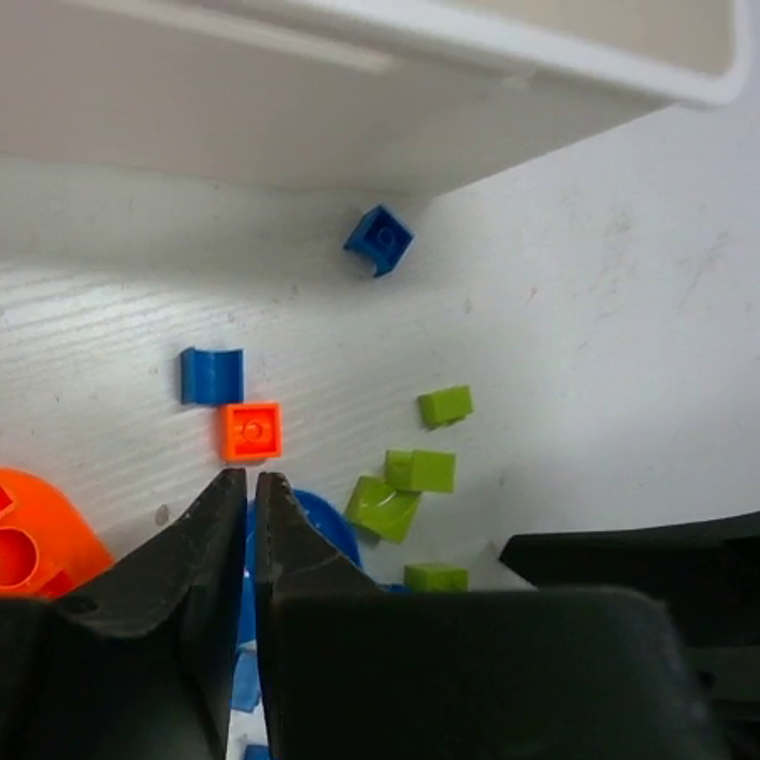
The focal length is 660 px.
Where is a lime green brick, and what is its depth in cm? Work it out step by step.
Position in the image: (380, 508)
Endpoints: (352, 497), (411, 520)
Apparent size = sqrt((411 - 352)**2 + (520 - 497)**2) = 63 px
Real size ~ 2.0 cm
Depth = focal length * real size / apparent size = 660 * 2.0 / 63 = 21.0 cm
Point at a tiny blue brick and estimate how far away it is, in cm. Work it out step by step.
Position in the image: (380, 236)
Endpoints: (360, 222), (399, 259)
Apparent size = sqrt((399 - 360)**2 + (259 - 222)**2) = 54 px
Real size ~ 1.8 cm
Depth = focal length * real size / apparent size = 660 * 1.8 / 54 = 22.0 cm
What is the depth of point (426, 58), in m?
0.126
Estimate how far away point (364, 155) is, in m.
0.181
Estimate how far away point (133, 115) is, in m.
0.149
